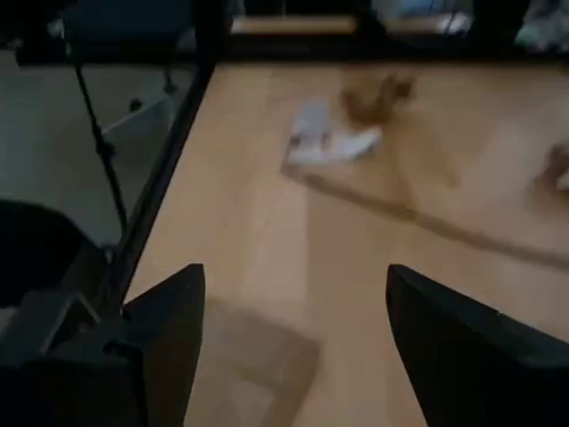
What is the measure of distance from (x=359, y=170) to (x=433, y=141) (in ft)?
0.284

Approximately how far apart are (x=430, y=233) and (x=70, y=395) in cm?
28.2

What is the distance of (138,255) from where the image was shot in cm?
27.1

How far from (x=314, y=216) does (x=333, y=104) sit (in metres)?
0.175

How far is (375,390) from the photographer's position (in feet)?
0.684

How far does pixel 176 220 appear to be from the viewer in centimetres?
29.9

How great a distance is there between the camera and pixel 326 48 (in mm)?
506

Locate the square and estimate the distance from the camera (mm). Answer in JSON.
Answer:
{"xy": [251, 363], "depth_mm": 217}

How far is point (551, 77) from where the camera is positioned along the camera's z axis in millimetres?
472

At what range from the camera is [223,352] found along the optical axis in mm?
222

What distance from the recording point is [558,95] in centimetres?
44.1

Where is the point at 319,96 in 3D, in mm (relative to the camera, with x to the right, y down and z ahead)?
(39, -132, 440)

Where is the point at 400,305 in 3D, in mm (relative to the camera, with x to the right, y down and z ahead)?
(28, 22, 96)

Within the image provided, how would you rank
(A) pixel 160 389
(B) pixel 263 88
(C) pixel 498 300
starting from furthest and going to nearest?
1. (B) pixel 263 88
2. (C) pixel 498 300
3. (A) pixel 160 389

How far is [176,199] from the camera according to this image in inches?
12.47

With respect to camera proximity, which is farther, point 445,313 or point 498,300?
point 498,300

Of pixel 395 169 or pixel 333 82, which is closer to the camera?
pixel 395 169

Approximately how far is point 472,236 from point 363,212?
7.9cm
